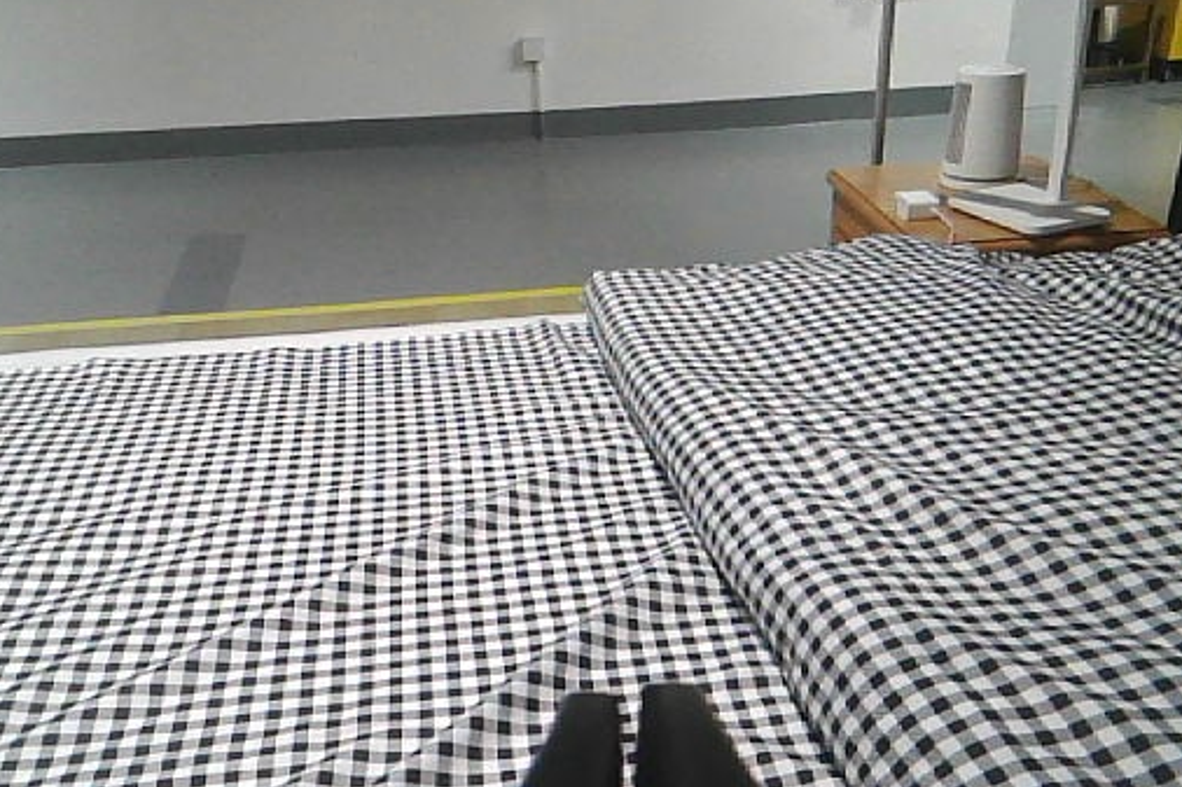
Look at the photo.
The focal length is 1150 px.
Side to side, the width of the white cylinder is about 0.11 metres.
The white cylinder lies at roughly 1.94 metres from the camera.
